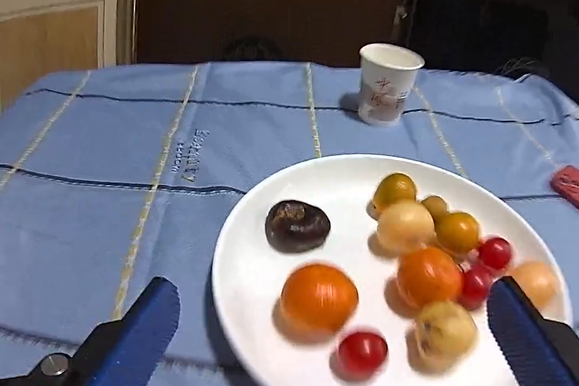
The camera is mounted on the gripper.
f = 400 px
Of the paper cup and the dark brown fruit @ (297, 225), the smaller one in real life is the dark brown fruit.
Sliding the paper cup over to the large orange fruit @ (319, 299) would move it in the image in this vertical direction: down.
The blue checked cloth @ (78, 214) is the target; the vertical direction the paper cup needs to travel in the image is down.
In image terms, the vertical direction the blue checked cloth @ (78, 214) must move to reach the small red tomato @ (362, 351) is down.
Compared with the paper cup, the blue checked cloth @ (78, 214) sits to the left in the photo.
